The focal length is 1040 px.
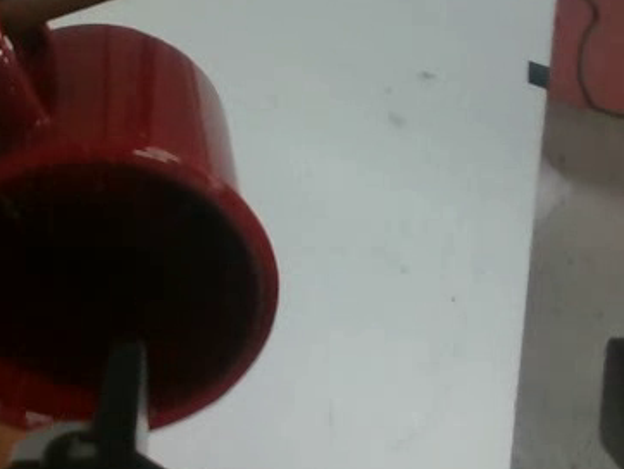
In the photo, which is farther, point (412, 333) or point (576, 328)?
point (576, 328)

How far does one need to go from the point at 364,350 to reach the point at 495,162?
15.1 centimetres

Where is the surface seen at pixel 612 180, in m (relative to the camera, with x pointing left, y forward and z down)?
(-0.377, 1.361, -0.070)

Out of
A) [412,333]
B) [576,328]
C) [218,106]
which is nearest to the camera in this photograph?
[218,106]

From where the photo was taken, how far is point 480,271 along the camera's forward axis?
0.597 metres

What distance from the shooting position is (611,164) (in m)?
1.372

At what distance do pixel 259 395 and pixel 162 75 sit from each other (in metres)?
0.267

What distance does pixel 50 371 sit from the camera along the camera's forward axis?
1.034ft

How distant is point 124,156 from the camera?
0.832 feet

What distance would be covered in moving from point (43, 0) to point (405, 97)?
40.0 centimetres

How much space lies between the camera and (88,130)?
257mm

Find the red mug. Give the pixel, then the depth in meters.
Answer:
(131, 128), 0.262 meters

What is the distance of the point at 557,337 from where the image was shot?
1.245 metres

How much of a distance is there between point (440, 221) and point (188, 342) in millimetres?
304

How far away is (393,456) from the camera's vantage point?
0.539 metres

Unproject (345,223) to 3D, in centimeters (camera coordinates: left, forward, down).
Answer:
(-1.9, 58.7, -0.6)

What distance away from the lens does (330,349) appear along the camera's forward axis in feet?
1.815

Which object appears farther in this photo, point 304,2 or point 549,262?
point 549,262
